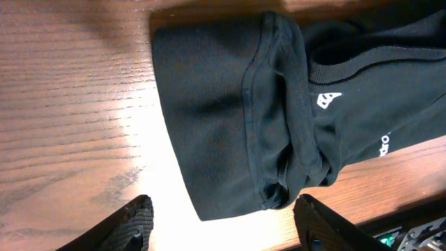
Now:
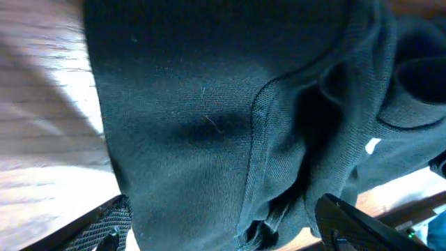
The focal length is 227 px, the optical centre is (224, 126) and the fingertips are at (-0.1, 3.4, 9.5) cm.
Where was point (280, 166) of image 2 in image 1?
[270, 127]
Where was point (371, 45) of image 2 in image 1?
[290, 41]
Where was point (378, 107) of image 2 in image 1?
[309, 75]
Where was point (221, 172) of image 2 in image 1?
[228, 131]
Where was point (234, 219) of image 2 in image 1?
[247, 171]
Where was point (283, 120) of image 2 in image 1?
[260, 95]
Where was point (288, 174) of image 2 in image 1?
[277, 133]
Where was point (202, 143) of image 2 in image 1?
[214, 113]
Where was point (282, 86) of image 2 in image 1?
[252, 72]
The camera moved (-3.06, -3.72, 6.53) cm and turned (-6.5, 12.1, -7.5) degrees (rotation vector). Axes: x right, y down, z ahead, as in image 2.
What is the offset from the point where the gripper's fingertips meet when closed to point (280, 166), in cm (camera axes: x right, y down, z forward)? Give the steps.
In image 1: (270, 127)
Lens distortion: small
Corrected for the turn = (270, 127) rotated by (6.5, -12.1, 7.5) degrees = (223, 104)
Disparity in y = 104 − 166 = -62 px
Pixels from centre = 104 − 126 = -22 px
Depth = (focal length × move down − pixels from centre × move ahead) / disparity = (227 × (-3.72) − (-22) × 6.53) / (-62) = (-844.44 − (-143.66)) / (-62) = -700.78 / (-62) = 11.3 cm
Right of the camera = (x − centre x) × depth / focal length = (280 − 224) × 11.3 / 227 = 2.8 cm
Down from the camera = (y − centre y) × depth / focal length = (166 − 126) × 11.3 / 227 = 2.0 cm
Offset = (right, down, depth) − fingertips = (2.8, 2.0, 11.3) − (-0.1, 3.4, 9.5) = (2.9, -1.4, 1.8) cm
Would the fingertips close on that exact spot? no
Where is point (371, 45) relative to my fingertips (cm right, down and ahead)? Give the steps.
In image 1: (290, 41)
Lens distortion: small
Corrected for the turn = (290, 41) rotated by (6.5, -12.1, 7.5) degrees = (254, 21)
Disparity in x = 254 − 371 = -117 px
Pixels from centre = 254 − 224 = 30 px
Depth = (focal length × move right − pixels from centre × move ahead) / disparity = (227 × (-3.06) − 30 × 6.53) / (-117) = (-694.62 − 195.9) / (-117) = -890.52 / (-117) = 7.6 cm
Right of the camera = (x − centre x) × depth / focal length = (371 − 224) × 7.6 / 227 = 4.9 cm
Down from the camera = (y − centre y) × depth / focal length = (45 − 126) × 7.6 / 227 = -2.7 cm
Offset = (right, down, depth) − fingertips = (4.9, -2.7, 7.6) − (-0.1, 3.4, 9.5) = (5.0, -6.1, -1.9) cm
Would the fingertips close on that exact spot? no
